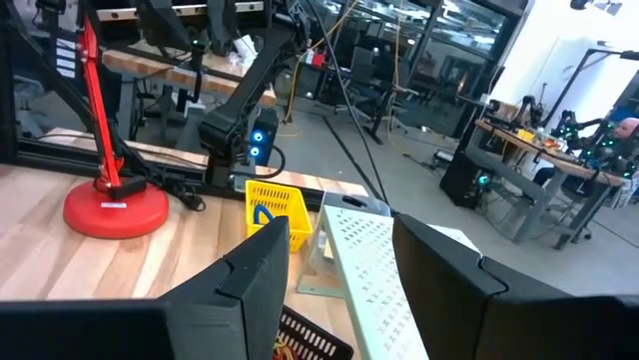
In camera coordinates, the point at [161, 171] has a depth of 62 centimetres.
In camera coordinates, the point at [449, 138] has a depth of 527 centimetres.
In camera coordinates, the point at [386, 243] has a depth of 40 centimetres.
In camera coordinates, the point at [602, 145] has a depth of 283 centimetres.
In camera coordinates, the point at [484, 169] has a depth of 318 centimetres.
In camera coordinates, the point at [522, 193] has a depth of 330 centimetres.
